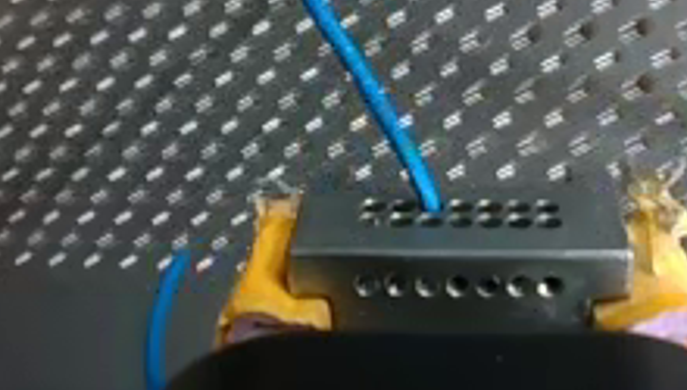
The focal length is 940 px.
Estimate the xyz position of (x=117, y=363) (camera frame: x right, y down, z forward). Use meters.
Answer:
(-0.103, 0.078, 0.451)

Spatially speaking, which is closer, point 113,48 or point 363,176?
point 363,176

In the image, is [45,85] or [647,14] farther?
[45,85]

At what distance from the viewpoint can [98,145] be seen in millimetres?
437

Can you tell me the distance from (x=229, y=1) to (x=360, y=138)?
80mm

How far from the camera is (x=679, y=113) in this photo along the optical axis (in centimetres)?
32.3

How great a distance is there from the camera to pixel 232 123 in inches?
15.98

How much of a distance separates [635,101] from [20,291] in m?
0.30

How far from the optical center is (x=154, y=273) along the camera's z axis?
433mm

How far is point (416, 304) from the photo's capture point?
123mm

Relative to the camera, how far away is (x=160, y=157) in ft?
1.39

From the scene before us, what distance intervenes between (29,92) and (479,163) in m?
0.21

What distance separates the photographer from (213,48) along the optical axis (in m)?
0.40

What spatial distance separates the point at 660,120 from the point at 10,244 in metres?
0.31

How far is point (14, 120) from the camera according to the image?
454 mm

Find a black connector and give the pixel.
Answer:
(457, 248)

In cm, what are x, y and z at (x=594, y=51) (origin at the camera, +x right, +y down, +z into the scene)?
(9.1, -5.2, 33.3)

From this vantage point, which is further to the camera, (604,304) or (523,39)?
(523,39)
